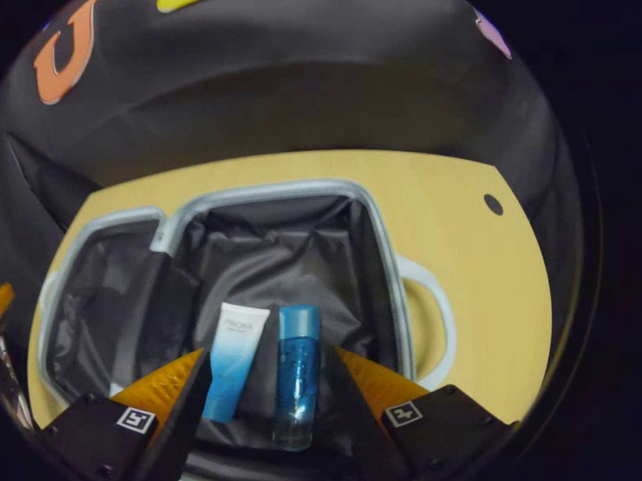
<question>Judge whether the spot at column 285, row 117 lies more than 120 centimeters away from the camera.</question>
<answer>Nope</answer>
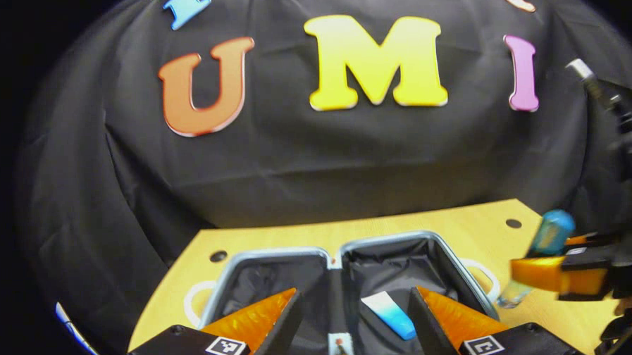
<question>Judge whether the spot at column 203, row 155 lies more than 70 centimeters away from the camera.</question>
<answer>Nope</answer>
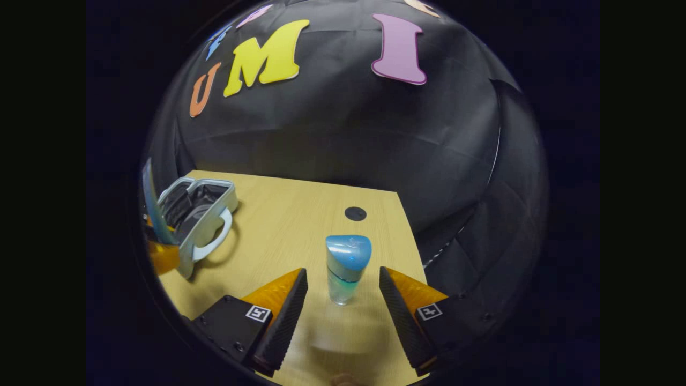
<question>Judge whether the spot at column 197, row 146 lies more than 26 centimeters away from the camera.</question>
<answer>Yep</answer>
